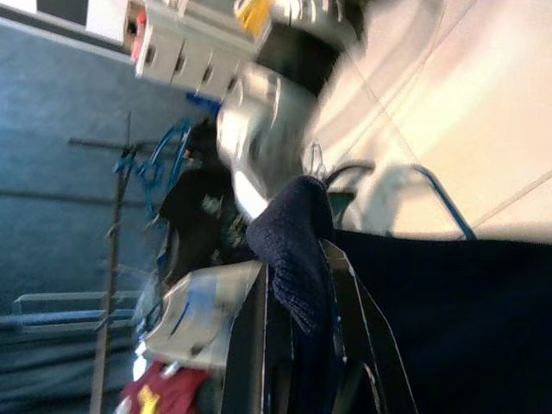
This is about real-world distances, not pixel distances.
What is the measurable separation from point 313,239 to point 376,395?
0.129 feet

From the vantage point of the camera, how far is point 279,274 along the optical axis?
0.08 metres

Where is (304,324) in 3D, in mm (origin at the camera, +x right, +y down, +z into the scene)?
(5, 24, 70)

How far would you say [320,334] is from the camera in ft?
0.23

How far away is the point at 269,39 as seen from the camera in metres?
0.26

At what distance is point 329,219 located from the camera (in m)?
0.11

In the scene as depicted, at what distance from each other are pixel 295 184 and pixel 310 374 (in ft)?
0.21

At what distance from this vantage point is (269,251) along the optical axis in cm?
8.4

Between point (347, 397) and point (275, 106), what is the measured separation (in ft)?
0.69

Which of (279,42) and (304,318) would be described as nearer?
(304,318)

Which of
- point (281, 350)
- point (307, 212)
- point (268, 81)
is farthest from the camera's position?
point (268, 81)

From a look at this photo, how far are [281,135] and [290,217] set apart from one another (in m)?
0.17

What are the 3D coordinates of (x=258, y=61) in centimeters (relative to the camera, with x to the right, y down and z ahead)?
(-1.5, -10.7, 25.9)

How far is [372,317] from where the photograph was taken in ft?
0.24

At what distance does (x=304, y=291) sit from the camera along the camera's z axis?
7.4 cm

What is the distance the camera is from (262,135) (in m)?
0.25

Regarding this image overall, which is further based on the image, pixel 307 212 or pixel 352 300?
pixel 307 212

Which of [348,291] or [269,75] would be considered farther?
[269,75]

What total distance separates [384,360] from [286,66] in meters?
0.23

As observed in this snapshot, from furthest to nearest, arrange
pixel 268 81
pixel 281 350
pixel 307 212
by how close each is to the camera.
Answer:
pixel 268 81 → pixel 307 212 → pixel 281 350

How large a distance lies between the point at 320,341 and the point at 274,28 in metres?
0.24

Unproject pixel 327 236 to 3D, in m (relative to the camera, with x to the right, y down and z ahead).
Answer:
(0.015, 0.009, 0.108)

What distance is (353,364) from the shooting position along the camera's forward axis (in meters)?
0.06
